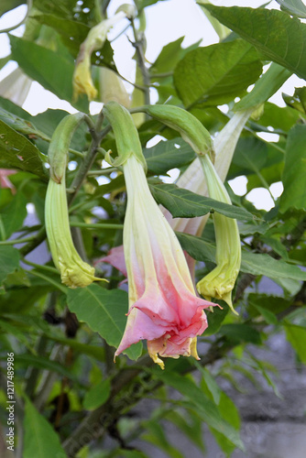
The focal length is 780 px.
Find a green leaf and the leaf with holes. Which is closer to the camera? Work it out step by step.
Green leaf: pixel (193, 203), depth ≈ 75.3 cm
Leaf with holes: pixel (216, 72), depth ≈ 100.4 cm
Compare the depths: 75.3 < 100.4
Closer: green leaf
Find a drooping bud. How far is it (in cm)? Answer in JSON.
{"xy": [60, 211], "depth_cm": 70.6}
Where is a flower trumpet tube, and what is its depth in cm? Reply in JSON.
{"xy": [153, 262], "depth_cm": 68.2}
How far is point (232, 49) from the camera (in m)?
0.966
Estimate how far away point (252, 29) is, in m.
0.764
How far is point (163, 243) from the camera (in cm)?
68.9
